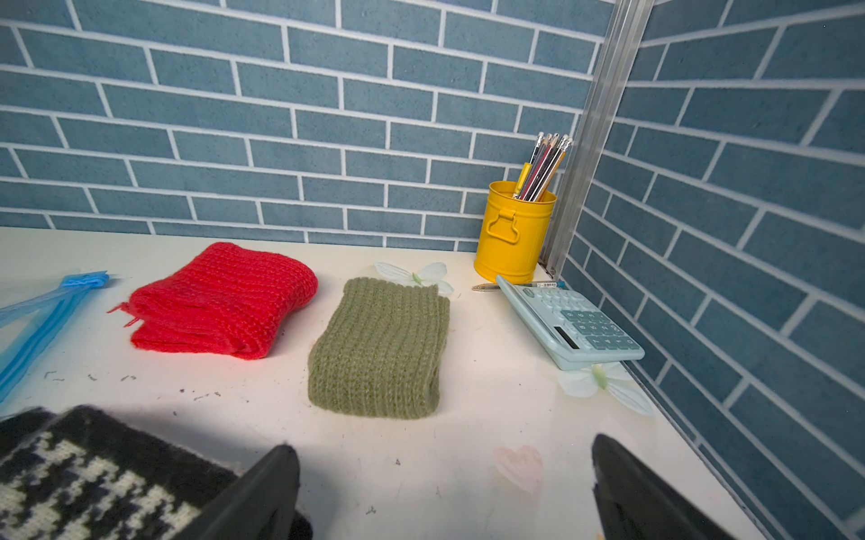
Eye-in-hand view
Query: do i go right to grab the yellow pencil cup seen at <515, 220>? Yes or no?
Result: yes
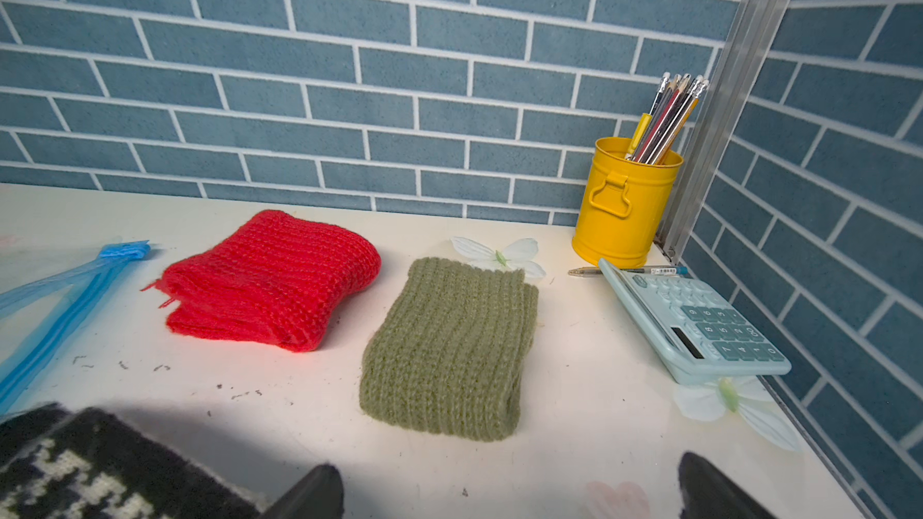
Query: do i go right to grab the yellow pencil cup seen at <628, 189>? Yes or no?
Result: yes
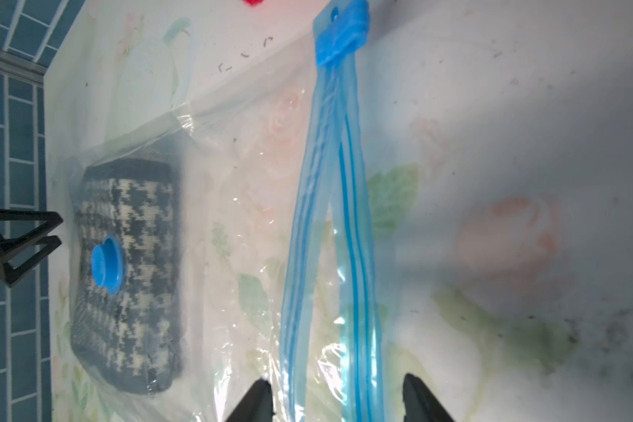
Query: do i go right to grab the round blue valve cap seen at <106, 253>? Yes or no?
Result: no
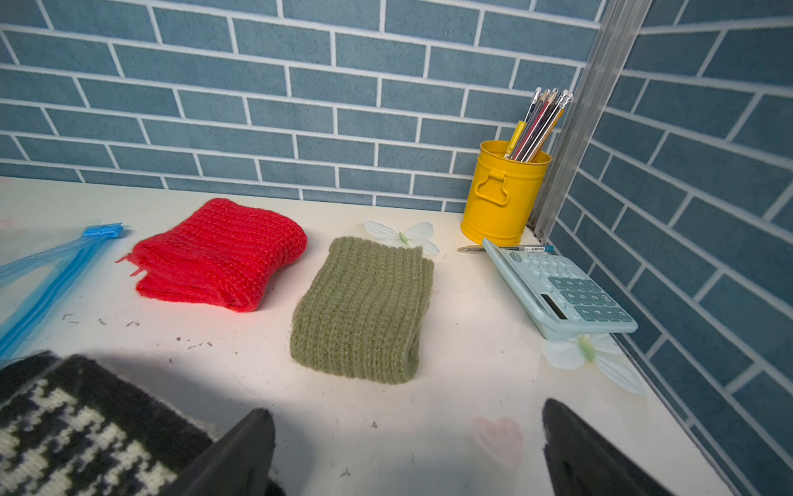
Query: do i go right to grab the yellow pencil cup seen at <505, 184>? Yes or no?
Result: yes
